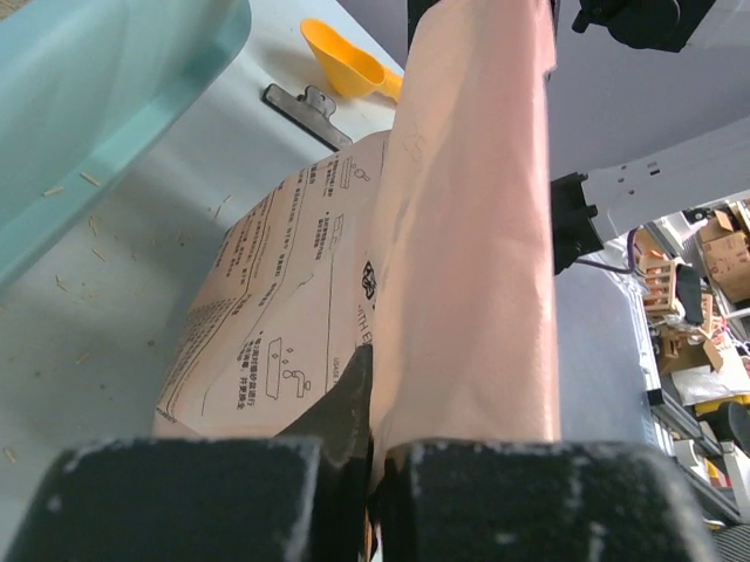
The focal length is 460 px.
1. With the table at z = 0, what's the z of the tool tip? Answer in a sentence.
The tool tip's height over the table is 0.179 m.
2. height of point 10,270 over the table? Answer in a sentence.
Point 10,270 is 0.093 m above the table.
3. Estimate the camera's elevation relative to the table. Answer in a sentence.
The camera is 0.285 m above the table.
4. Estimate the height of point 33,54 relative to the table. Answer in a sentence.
Relative to the table, the height of point 33,54 is 0.146 m.
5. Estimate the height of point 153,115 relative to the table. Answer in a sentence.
Measured up from the table, point 153,115 is at 0.094 m.
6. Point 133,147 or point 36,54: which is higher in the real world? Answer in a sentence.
Of point 133,147 and point 36,54, point 36,54 is higher.
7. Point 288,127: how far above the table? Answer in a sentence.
Relative to the table, the height of point 288,127 is 0.000 m.
